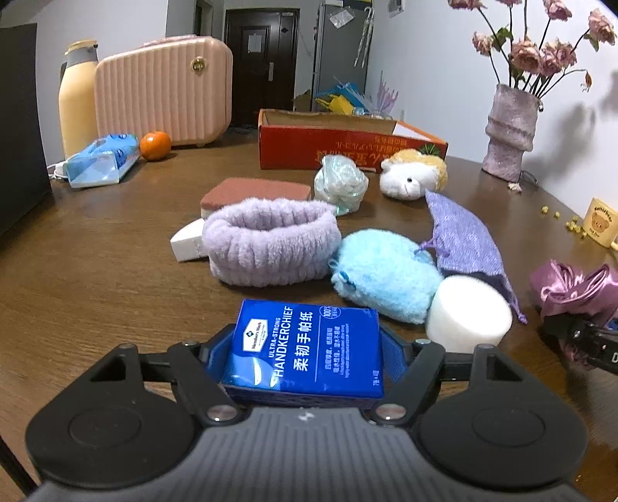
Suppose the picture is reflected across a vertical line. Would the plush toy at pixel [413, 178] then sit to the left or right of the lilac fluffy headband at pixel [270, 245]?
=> Left
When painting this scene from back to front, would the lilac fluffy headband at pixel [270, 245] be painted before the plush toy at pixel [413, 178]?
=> No
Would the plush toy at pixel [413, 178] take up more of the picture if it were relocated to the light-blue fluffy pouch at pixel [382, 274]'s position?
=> Yes
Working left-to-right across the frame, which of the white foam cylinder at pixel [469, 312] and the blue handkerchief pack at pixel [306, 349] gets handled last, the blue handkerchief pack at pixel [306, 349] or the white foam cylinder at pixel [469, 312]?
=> The white foam cylinder
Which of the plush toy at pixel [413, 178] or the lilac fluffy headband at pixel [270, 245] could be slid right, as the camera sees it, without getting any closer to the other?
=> The plush toy
